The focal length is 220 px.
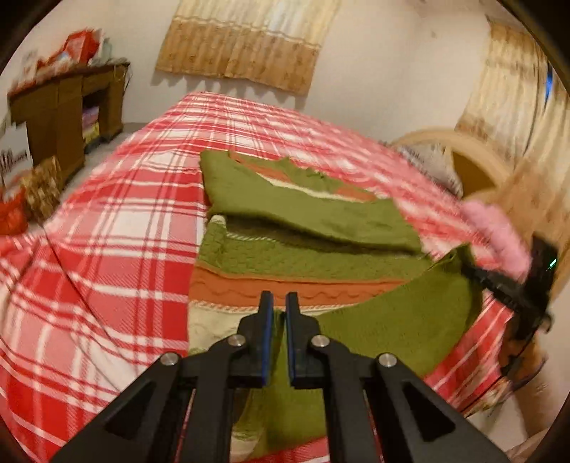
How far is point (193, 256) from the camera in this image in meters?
0.196

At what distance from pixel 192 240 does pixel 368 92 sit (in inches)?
102.08

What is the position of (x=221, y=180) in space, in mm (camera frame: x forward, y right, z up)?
(265, -72, 79)

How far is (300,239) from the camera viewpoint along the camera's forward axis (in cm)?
26.0

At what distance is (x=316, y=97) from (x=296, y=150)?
6.049 ft

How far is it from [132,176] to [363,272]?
0.344m

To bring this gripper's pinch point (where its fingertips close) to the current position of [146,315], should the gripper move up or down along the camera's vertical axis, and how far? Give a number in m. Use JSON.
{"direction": "down", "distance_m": 0.022}

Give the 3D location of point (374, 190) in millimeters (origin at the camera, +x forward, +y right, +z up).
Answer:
(532, 258, 139)

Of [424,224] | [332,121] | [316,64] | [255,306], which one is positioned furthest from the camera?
[332,121]

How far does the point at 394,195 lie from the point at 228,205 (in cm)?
55.0

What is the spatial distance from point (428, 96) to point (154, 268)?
2.465 metres

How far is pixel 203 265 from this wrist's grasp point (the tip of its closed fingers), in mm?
84

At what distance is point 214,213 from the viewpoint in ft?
0.733

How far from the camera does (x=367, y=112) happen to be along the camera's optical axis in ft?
6.665

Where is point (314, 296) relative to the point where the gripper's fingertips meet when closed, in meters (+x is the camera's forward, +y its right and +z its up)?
(0.080, 0.036, -0.018)

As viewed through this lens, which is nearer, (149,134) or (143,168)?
(143,168)

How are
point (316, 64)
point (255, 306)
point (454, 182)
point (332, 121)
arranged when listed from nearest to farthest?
1. point (255, 306)
2. point (454, 182)
3. point (316, 64)
4. point (332, 121)

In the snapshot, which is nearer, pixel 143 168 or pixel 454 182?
pixel 143 168

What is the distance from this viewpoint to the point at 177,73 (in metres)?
1.421

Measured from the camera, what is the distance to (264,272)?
0.210 meters

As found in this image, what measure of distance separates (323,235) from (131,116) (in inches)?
93.00

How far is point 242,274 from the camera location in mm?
199

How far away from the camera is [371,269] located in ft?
0.891

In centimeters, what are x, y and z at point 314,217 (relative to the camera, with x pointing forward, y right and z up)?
(29.2, 4.9, 3.4)

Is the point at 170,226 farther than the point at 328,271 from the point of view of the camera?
No

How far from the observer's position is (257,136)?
0.551 metres

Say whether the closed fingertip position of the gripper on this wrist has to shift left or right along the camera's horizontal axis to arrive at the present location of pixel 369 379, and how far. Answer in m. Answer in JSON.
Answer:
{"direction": "right", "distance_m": 0.035}
